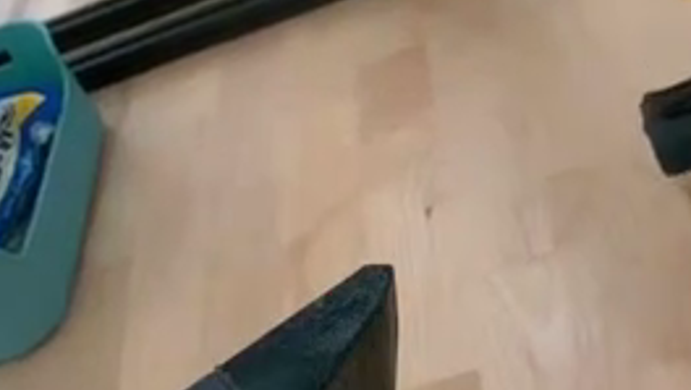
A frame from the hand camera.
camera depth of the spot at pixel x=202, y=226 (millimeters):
495
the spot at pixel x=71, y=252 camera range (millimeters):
507
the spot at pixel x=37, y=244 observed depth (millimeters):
478
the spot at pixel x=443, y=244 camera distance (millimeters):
416
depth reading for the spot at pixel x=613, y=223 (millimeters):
379
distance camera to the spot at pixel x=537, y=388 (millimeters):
353
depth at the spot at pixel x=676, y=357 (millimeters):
332
